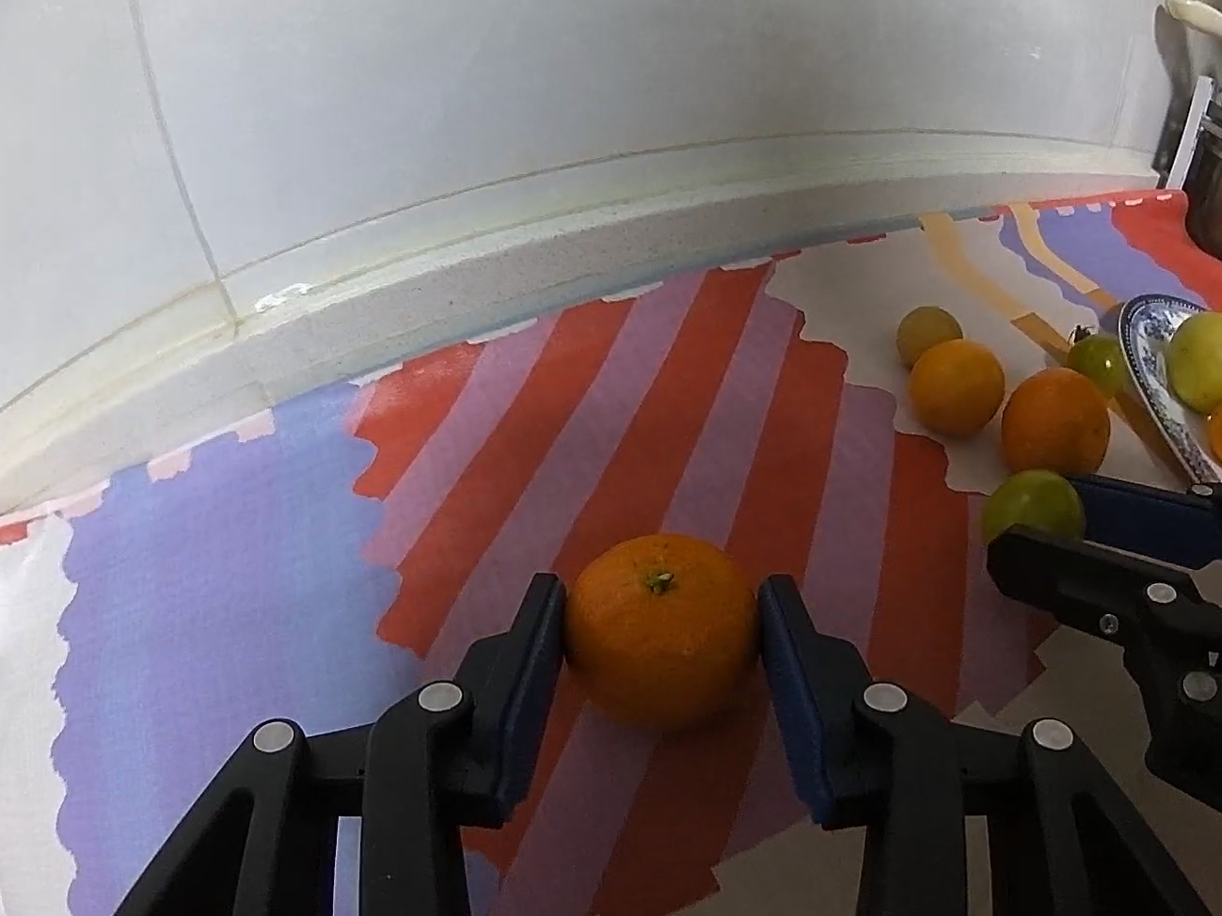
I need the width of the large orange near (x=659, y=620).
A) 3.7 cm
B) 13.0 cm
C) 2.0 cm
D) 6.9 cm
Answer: A)
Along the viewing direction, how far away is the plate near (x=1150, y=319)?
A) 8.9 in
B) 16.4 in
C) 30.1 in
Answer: A)
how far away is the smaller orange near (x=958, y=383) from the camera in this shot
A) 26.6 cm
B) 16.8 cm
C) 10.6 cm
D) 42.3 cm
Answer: B)
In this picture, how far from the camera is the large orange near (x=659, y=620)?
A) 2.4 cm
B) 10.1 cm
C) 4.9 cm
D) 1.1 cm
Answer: B)
